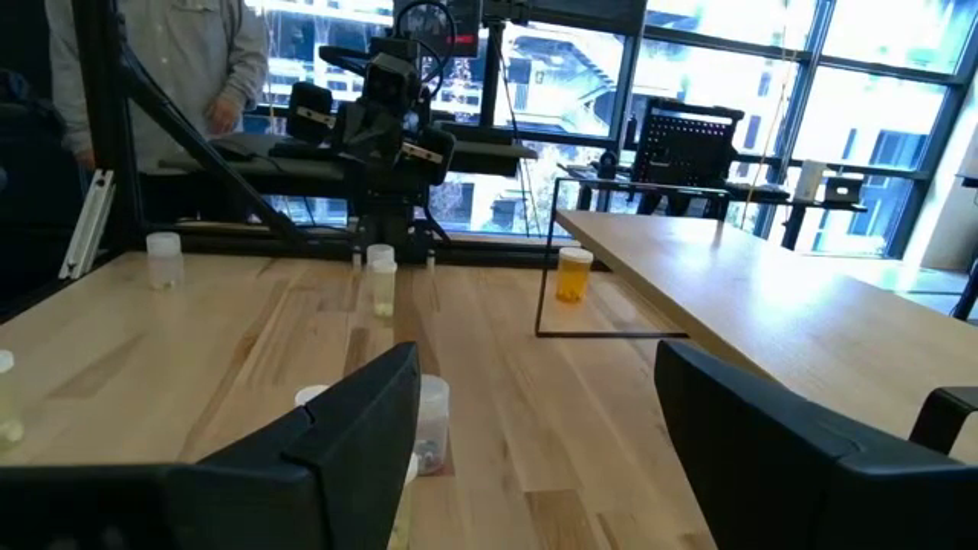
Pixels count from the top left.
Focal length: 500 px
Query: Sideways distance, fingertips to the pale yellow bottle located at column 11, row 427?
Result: 33.1 cm to the left.
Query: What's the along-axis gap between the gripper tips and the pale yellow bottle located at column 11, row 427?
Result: 17.1 cm.
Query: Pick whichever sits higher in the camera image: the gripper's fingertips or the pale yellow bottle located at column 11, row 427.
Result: The gripper's fingertips.
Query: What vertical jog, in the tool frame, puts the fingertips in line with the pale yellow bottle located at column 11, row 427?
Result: 14.9 cm down.
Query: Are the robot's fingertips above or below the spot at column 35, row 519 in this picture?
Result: Above.
